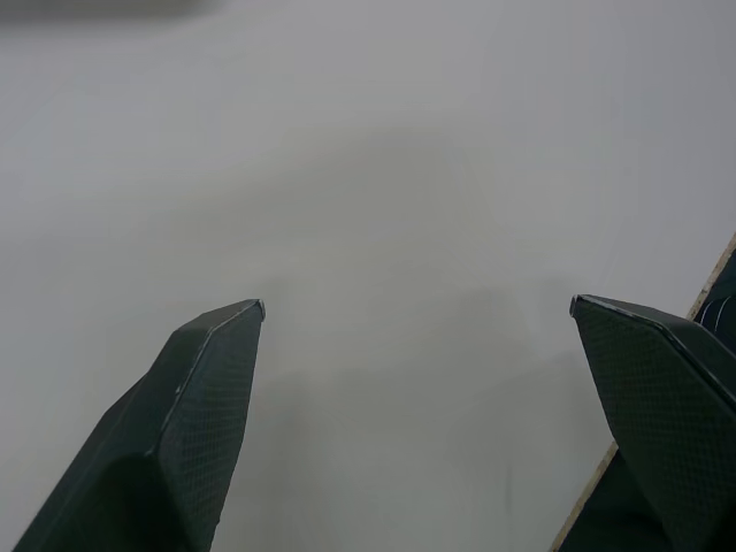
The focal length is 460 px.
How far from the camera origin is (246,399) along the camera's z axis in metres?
0.09

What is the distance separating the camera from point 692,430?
63 mm

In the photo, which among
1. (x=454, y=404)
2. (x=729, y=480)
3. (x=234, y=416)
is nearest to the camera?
(x=729, y=480)

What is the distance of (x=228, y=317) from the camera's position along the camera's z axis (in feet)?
0.27

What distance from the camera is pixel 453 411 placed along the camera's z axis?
10.8cm

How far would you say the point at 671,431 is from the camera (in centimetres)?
6.7

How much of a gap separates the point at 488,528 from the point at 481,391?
0.03m

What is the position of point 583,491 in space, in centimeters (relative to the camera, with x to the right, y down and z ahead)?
(4.8, 4.7, 9.9)

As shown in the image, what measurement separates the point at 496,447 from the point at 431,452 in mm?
15

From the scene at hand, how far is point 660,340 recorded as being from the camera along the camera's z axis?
0.07 m

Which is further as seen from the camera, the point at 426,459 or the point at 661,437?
the point at 426,459

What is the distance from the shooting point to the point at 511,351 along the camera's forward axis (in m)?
0.11

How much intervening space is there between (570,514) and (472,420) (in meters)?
0.03

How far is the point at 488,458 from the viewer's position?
103mm

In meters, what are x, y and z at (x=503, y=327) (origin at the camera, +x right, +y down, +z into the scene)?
(0.034, 0.012, 0.113)

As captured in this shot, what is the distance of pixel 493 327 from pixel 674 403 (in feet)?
0.16

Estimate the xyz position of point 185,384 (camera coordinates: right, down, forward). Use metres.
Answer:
(-0.025, 0.014, 0.062)

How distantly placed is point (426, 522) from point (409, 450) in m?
0.02

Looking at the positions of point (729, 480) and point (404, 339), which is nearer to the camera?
point (729, 480)

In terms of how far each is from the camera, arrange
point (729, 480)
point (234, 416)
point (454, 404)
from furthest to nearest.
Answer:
point (454, 404) > point (234, 416) > point (729, 480)

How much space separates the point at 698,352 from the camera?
0.215 ft

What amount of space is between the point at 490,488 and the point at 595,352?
0.126ft
